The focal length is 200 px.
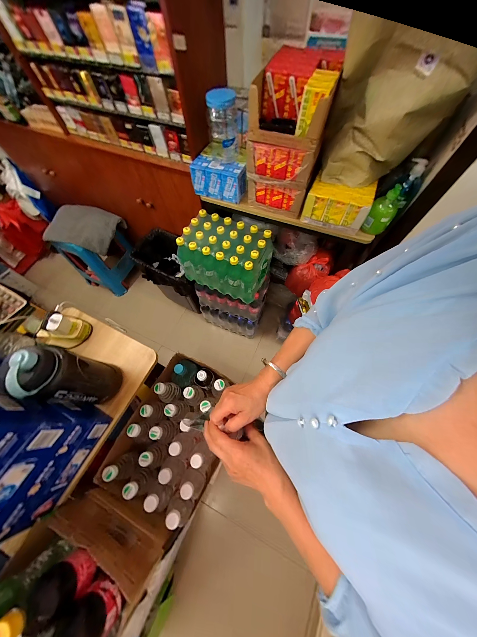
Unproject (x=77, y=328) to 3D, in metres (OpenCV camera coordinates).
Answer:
(-0.447, 0.028, 0.557)

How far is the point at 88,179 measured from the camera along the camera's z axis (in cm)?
111.2

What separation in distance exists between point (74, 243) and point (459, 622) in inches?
65.83

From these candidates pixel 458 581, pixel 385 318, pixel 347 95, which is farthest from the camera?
pixel 347 95

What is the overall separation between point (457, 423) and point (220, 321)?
46.49 inches

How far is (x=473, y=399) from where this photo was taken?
130mm

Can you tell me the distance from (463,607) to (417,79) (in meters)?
0.757

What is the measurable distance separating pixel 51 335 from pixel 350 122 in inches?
39.44

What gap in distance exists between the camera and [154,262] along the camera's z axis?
50.38 inches

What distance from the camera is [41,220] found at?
5.163 ft

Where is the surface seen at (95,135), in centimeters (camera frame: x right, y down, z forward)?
(-64.5, -82.0, 90.3)

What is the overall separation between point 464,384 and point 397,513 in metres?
0.095

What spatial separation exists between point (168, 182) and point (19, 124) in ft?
2.709

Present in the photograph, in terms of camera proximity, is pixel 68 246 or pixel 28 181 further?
pixel 28 181

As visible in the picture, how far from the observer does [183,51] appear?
1.822 ft

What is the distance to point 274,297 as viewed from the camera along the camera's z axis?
1.308 m

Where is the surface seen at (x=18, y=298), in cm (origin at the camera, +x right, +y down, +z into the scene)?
(-57.8, -5.3, 52.8)

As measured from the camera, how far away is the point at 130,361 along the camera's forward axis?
1.778ft

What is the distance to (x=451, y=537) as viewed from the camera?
114 mm

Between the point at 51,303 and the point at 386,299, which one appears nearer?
the point at 386,299

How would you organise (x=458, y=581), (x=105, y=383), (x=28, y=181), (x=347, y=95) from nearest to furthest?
(x=458, y=581) < (x=105, y=383) < (x=347, y=95) < (x=28, y=181)

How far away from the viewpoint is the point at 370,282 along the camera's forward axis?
0.779ft
